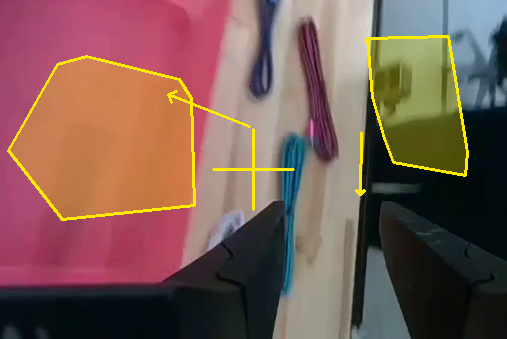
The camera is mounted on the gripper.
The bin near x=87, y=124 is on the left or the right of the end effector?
Left.

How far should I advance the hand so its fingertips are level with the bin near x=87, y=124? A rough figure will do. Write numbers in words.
Five inches.

